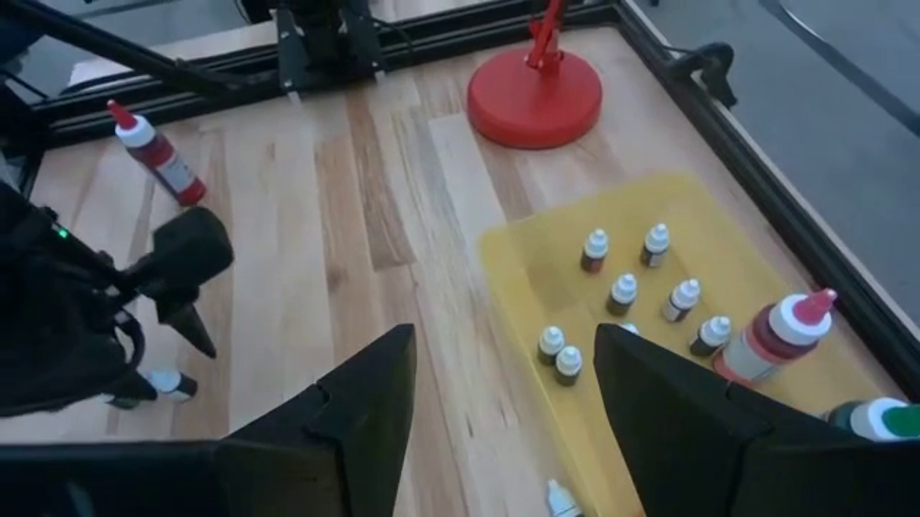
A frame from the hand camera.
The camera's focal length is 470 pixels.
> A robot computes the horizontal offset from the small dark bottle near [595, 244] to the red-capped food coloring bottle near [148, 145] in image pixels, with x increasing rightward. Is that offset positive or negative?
negative
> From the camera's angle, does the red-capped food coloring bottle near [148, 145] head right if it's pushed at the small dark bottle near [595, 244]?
yes
